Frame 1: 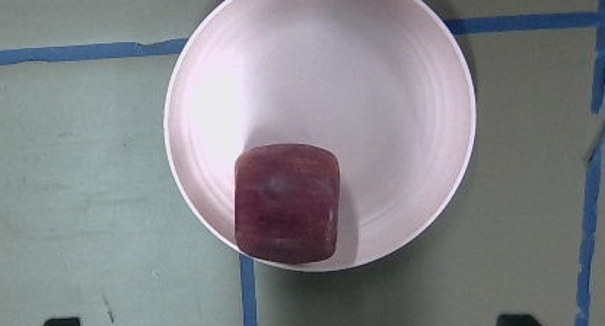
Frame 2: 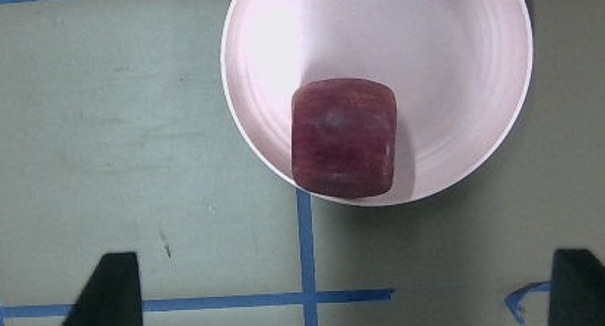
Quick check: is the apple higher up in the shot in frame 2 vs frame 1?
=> yes
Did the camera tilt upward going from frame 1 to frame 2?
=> no
